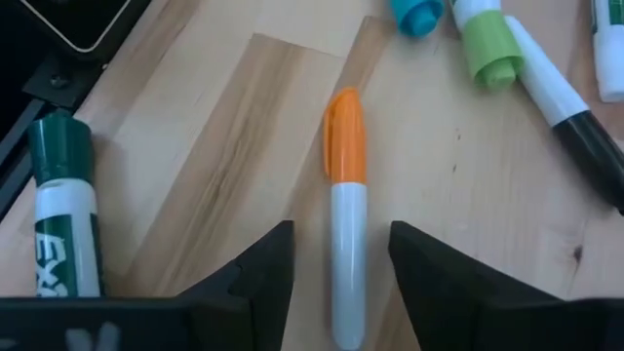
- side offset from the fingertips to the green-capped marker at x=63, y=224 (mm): 82 left
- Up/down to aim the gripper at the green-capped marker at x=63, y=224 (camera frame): up
